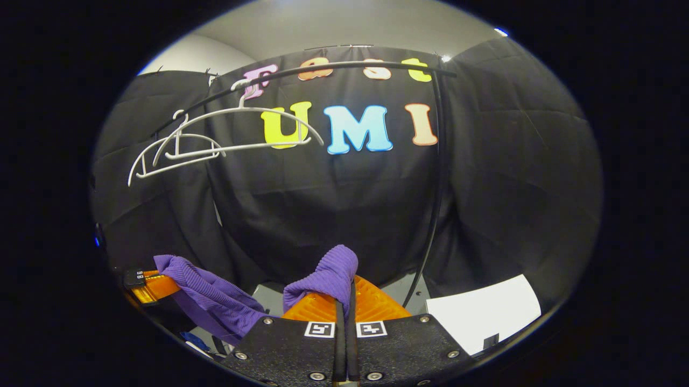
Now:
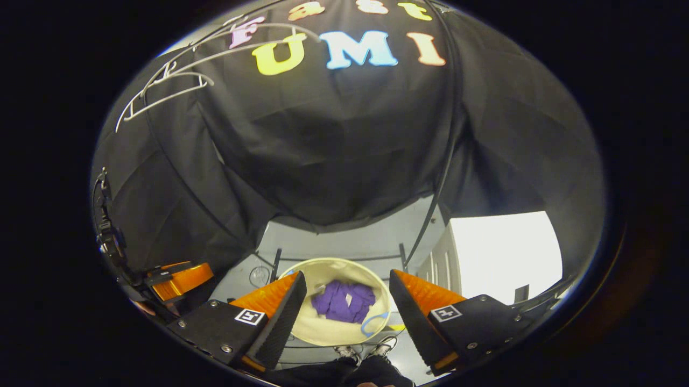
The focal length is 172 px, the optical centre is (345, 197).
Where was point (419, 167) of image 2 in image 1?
[406, 249]
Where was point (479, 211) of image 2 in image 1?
[464, 283]
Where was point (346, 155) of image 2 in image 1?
[338, 239]
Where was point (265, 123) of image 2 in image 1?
[266, 200]
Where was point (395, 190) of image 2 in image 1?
[382, 270]
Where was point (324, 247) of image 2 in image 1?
hidden
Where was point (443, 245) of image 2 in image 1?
hidden
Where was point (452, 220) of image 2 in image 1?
[430, 300]
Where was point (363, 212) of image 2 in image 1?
hidden
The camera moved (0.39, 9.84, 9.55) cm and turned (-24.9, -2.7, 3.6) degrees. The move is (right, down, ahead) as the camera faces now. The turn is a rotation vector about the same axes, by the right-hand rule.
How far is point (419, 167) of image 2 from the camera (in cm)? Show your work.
Same point in image 1: (406, 249)
Lens distortion: too large to triangulate
Estimated depth ≈ 94.9 cm
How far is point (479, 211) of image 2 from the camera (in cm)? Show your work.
Same point in image 1: (464, 283)
Lens distortion: too large to triangulate
Estimated depth ≈ 75.9 cm
